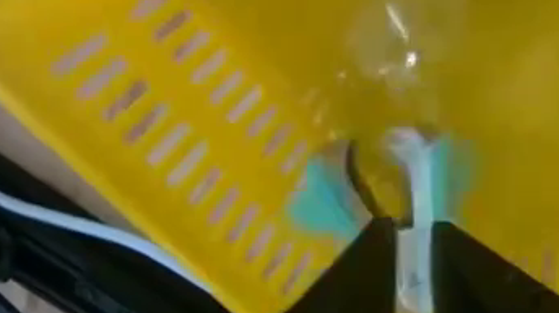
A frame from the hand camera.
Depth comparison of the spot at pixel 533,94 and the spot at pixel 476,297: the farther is the spot at pixel 533,94.
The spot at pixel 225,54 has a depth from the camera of 16.0 cm.
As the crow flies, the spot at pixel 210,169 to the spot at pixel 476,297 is 9.8 cm.
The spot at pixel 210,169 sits 15.5 cm from the camera.
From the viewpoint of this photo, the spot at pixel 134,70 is 14.5 cm away.
